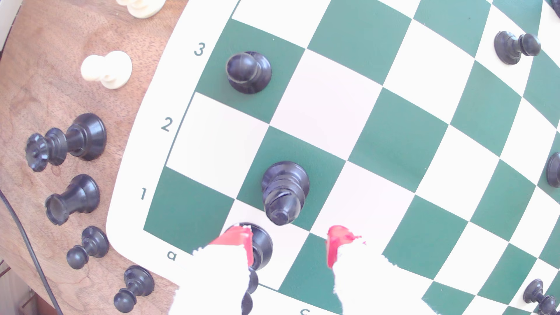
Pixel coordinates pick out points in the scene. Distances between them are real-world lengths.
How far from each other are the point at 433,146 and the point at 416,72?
35 mm

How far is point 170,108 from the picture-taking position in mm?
151

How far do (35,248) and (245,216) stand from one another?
0.153 m

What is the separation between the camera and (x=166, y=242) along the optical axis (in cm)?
16.3

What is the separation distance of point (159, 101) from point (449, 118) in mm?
133

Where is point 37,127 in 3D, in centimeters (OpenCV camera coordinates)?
(-14.8, -2.2, 15.3)

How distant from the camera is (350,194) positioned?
158 millimetres

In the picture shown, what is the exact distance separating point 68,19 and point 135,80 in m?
0.064

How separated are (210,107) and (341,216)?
75mm

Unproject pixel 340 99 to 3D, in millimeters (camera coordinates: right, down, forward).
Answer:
(20, -28, 150)

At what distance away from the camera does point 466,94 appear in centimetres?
15.0

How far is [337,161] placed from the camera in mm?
156

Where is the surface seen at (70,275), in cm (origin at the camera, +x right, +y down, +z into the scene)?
(-14.0, 6.9, 17.1)

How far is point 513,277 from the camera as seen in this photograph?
171mm

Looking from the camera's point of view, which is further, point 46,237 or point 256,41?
point 46,237

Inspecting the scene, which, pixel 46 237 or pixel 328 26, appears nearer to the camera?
pixel 328 26

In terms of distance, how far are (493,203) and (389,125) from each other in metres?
0.074

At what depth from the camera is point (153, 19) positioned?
14.4cm

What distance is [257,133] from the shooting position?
0.502 ft

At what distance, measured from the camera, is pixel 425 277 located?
0.168 m

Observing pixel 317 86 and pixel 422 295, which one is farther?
pixel 422 295
